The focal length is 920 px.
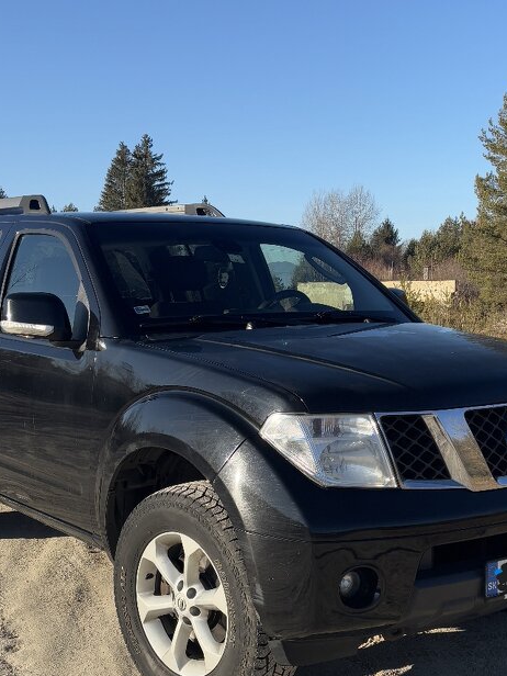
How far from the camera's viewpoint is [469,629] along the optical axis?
3.97m

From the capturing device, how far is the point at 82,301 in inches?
159

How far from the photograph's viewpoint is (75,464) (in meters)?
3.88

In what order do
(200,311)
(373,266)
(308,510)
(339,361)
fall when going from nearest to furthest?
(308,510) → (339,361) → (200,311) → (373,266)

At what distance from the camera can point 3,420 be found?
4433 millimetres

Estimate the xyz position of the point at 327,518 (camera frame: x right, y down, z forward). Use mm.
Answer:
(226, 552, 2775)

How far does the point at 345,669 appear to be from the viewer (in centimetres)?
358

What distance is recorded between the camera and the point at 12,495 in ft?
14.7

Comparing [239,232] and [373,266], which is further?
[373,266]

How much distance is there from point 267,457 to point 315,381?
315mm

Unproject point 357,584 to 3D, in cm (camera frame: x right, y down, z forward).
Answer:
(32, 77, 281)

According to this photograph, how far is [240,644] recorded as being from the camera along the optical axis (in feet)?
9.63

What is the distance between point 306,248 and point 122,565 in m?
2.18

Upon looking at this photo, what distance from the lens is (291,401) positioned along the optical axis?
2943 mm

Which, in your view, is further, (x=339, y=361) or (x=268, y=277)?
(x=268, y=277)

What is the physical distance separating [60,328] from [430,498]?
5.88ft

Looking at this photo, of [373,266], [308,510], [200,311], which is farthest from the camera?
[373,266]

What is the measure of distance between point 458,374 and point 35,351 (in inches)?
78.4

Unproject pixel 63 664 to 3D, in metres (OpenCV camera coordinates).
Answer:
(-0.78, 1.33, 3.71)

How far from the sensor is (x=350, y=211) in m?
72.2

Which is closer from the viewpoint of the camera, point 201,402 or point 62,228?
point 201,402

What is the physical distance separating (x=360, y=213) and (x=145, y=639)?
70.2 meters

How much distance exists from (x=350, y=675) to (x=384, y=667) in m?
0.16
